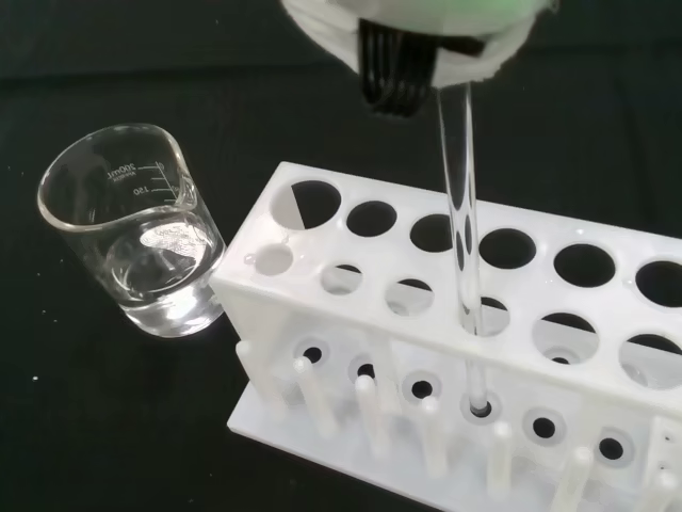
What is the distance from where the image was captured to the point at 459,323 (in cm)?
23.8

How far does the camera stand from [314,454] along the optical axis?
1.009ft

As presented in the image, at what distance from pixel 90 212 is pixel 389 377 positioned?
6.95 inches

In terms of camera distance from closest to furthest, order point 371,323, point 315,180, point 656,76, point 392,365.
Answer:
point 371,323 → point 392,365 → point 315,180 → point 656,76

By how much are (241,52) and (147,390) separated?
0.937ft

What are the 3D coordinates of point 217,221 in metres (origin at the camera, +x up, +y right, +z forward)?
(0.023, -0.079, 0.409)

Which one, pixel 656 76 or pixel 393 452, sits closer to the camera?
pixel 393 452

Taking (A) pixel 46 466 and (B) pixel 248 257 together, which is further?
(A) pixel 46 466

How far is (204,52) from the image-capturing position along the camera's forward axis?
1.701 ft

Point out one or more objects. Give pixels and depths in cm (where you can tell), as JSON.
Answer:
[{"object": "rack", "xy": [352, 319], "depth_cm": 24.6}, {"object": "rod", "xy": [459, 203]}]

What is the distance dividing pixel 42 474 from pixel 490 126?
327 mm

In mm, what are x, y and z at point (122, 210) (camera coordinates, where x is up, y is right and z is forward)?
(25, -120, 355)

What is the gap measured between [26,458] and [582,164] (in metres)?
0.347

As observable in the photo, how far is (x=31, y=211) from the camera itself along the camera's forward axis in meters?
0.439

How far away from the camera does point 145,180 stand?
1.141 feet

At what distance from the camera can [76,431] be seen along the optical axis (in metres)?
0.336

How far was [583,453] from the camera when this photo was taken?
0.729ft

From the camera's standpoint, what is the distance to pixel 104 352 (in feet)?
1.189
